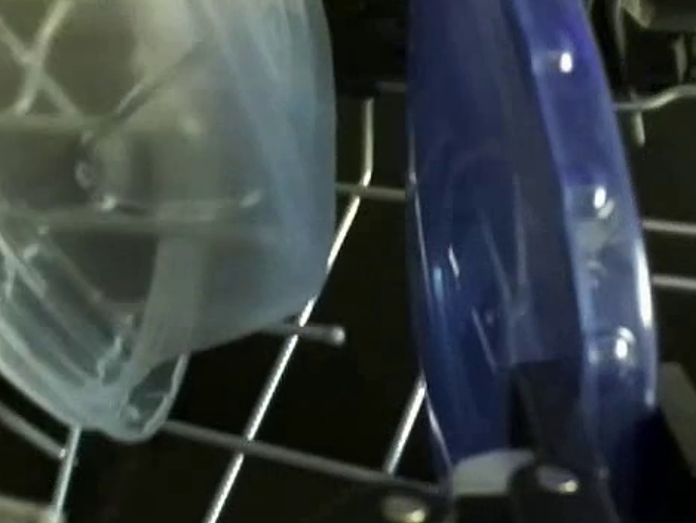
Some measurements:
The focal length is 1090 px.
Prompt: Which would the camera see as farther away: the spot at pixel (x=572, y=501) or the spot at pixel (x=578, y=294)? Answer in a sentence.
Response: That's the spot at pixel (x=578, y=294).

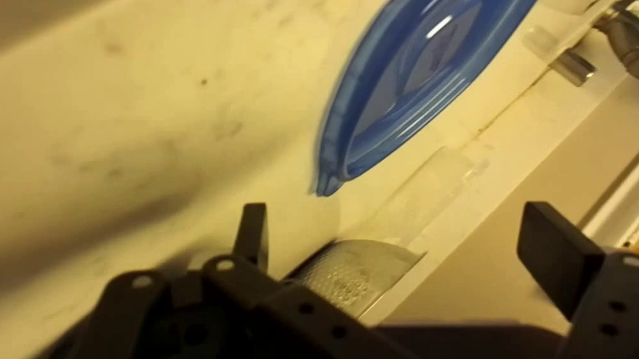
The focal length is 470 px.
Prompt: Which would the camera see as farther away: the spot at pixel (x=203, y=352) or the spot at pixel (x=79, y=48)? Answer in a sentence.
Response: That's the spot at pixel (x=203, y=352).

